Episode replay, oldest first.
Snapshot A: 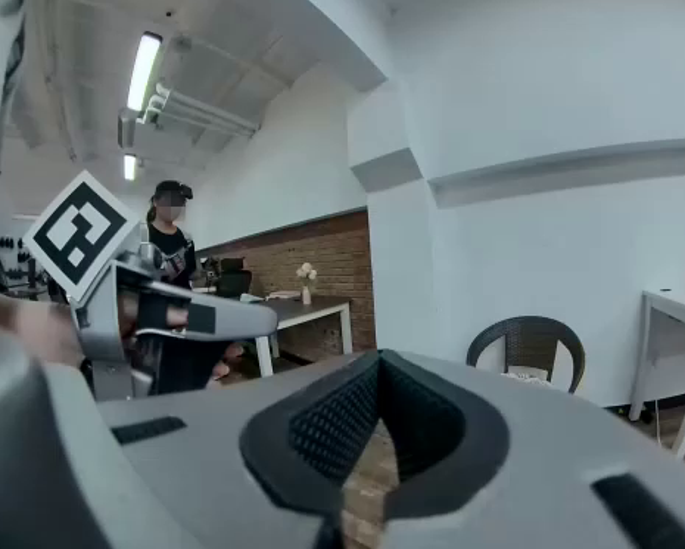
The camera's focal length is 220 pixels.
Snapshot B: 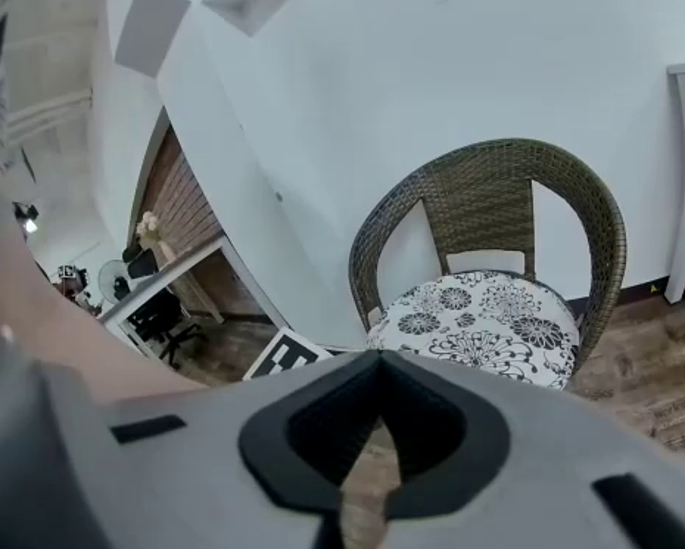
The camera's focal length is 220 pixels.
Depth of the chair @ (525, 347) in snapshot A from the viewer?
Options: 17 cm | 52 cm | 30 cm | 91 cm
91 cm
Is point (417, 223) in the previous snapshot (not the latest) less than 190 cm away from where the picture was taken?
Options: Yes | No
Yes
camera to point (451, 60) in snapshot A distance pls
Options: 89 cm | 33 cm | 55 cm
89 cm
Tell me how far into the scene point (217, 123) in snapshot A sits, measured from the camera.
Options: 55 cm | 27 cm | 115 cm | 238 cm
238 cm
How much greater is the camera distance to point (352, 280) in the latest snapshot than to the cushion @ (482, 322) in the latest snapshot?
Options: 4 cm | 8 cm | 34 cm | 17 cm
17 cm
